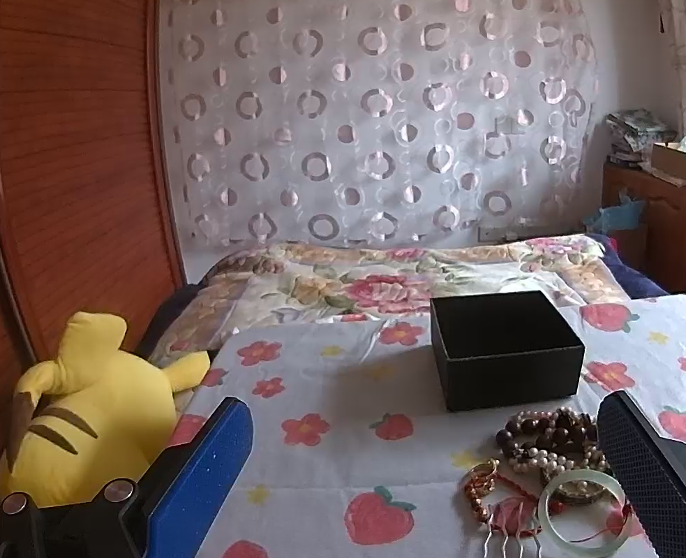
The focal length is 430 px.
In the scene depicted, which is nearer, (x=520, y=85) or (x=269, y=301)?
(x=269, y=301)

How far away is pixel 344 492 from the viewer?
11.64 inches

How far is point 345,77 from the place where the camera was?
1.988 metres

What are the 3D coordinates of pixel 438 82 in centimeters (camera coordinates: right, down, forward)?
(45.0, -99.6, 196.8)

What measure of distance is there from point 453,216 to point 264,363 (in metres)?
1.923

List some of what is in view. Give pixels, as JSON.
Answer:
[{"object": "bead strings", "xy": [556, 442]}, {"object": "wardrobe", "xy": [43, 117]}]

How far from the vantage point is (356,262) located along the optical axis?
59.01 inches

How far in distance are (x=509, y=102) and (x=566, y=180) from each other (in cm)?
53.9

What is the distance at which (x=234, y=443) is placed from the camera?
0.104 metres

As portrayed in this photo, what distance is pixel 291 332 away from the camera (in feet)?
1.771

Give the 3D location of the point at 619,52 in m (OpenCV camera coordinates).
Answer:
(1.488, -1.302, 1.796)

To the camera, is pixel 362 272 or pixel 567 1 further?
pixel 567 1

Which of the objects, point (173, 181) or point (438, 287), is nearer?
point (438, 287)

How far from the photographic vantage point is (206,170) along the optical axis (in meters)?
2.189

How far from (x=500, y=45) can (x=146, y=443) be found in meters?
2.211

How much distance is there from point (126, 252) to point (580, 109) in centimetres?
220.2

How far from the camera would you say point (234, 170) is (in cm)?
218.4

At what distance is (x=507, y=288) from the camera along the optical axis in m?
1.199
